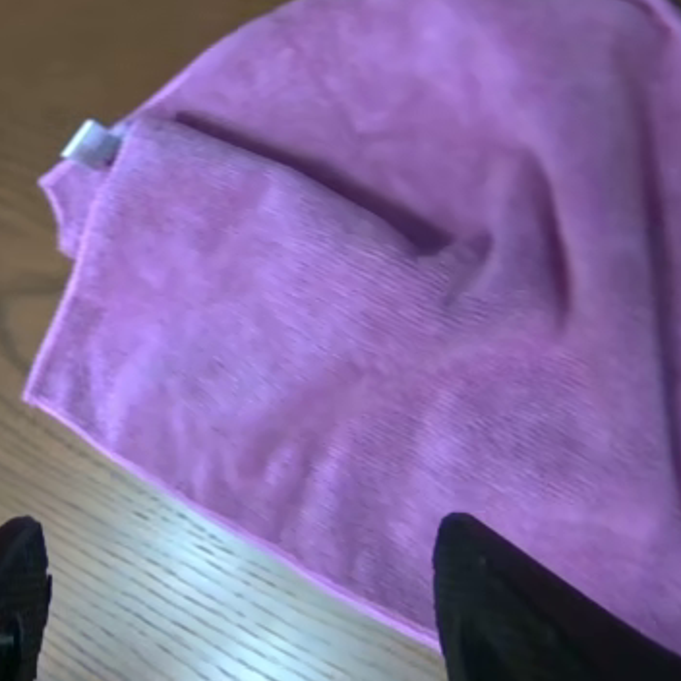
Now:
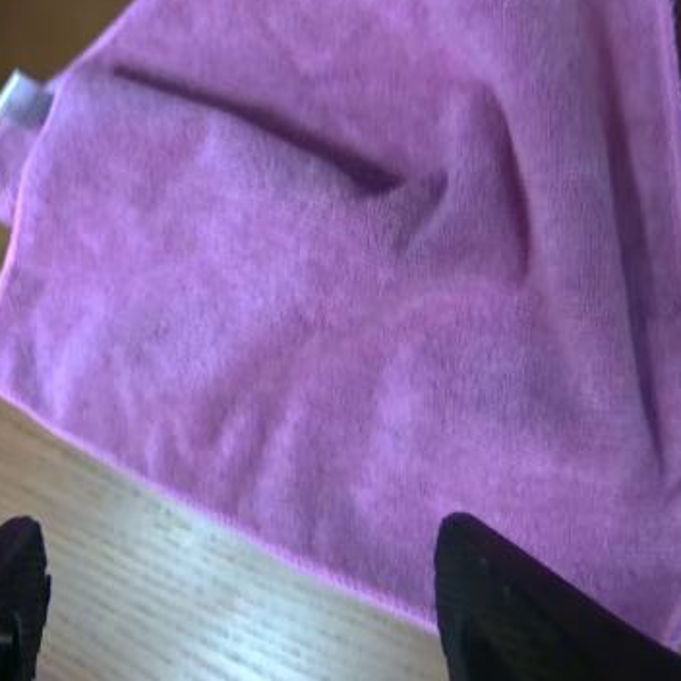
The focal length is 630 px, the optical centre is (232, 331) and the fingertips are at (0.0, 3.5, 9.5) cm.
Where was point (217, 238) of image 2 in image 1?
[273, 282]
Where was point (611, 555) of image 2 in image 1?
[637, 601]
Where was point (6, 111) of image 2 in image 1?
[77, 152]
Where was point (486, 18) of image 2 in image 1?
[538, 99]
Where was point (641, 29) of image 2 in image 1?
[680, 113]
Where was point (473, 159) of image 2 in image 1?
[518, 224]
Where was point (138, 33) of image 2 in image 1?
[201, 85]
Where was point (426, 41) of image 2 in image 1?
[477, 110]
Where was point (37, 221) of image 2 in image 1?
[100, 256]
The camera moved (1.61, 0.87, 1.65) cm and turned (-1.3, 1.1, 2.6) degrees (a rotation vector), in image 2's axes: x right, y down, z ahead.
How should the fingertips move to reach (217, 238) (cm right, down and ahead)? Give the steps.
Same point in image 1: (273, 282)
Lens distortion: small
Without the rotation = (273, 282) rotated by (1.3, -1.1, -2.6) degrees = (258, 266)
Parallax in x = 258 - 217 = 41 px
Pixels from centre = 258 - 232 = 26 px
Depth = (focal length × move right - pixels from centre × move ahead) / parallax = (630 × 1.61 - 26 × 1.65) / 41 = (1014.3 - 42.9) / 41 = 971.4 / 41 = 23.7 cm
Right of the camera = (x - centre x) × depth / focal length = (217 - 232) × 23.7 / 630 = -0.6 cm
Down from the camera = (y - centre y) × depth / focal length = (238 - 331) × 23.7 / 630 = -3.5 cm
Offset = (right, down, depth) - fingertips = (-0.6, -3.5, 23.7) - (0.0, 3.5, 9.5) = (-0.6, -7.0, 14.2) cm
Would closing now pinch that exact spot? no
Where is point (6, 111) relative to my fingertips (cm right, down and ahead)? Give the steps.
Same point in image 1: (77, 152)
Lens distortion: small
Without the rotation = (77, 152) rotated by (1.3, -1.1, -2.6) degrees = (55, 143)
Parallax in x = 55 - 6 = 49 px
Pixels from centre = 55 - 232 = -177 px
Depth = (focal length × move right - pixels from centre × move ahead) / parallax = (630 × 1.61 - (-177) × 1.65) / 49 = (1014.3 - (-292.05)) / 49 = 1306.35 / 49 = 26.7 cm
Right of the camera ≈ -9.7 cm
Down from the camera ≈ -9.5 cm
Offset = (right, down, depth) - fingertips = (-9.7, -9.5, 26.7) - (0.0, 3.5, 9.5) = (-9.7, -13.0, 17.2) cm
Would closing now pinch that exact spot? no
